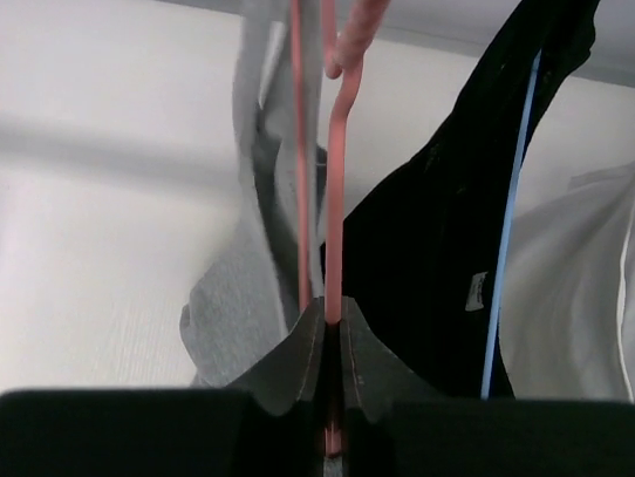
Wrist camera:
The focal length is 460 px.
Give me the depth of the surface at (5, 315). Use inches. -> 19.3
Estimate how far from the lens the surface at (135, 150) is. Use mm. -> 536
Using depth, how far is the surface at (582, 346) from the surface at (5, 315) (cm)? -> 54.5
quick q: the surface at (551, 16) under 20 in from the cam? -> yes
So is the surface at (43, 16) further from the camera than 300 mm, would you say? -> yes
